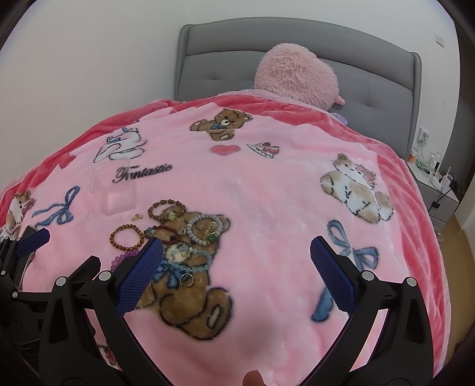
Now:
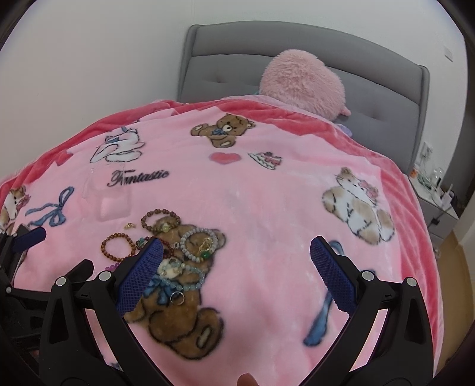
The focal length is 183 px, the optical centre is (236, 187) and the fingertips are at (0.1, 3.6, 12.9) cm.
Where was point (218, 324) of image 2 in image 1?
[227, 303]
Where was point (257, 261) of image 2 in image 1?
[261, 242]
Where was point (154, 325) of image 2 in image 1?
[165, 308]
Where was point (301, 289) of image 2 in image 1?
[305, 266]
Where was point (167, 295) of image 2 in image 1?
[177, 278]
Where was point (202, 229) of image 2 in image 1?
[206, 215]
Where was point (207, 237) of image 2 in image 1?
[212, 222]
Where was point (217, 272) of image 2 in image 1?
[224, 253]
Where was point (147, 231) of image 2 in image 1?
[155, 220]
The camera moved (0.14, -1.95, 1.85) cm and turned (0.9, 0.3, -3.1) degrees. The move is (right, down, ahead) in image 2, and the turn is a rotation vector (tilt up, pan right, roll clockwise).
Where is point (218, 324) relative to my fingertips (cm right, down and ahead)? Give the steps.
Match in image 1: (227, 303)
Lens distortion: too large to triangulate
Depth ≈ 18.1 cm
Right of the camera ≈ -2.3 cm
Down from the camera ≈ 17.2 cm
From the fingertips = (right, down, depth) − fingertips = (-2.3, 17.2, 18.1) − (0.1, 3.6, 12.9) = (-2.4, 13.6, 5.2) cm
Between the fingers? no
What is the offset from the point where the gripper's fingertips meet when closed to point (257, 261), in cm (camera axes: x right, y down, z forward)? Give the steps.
Match in image 1: (261, 242)
Lens distortion: too large to triangulate
Depth ≈ 26.2 cm
Right of the camera ≈ 3.3 cm
Down from the camera ≈ 11.3 cm
From the fingertips = (right, down, depth) − fingertips = (3.3, 11.3, 26.2) − (0.1, 3.6, 12.9) = (3.2, 7.7, 13.3) cm
Between the fingers? no
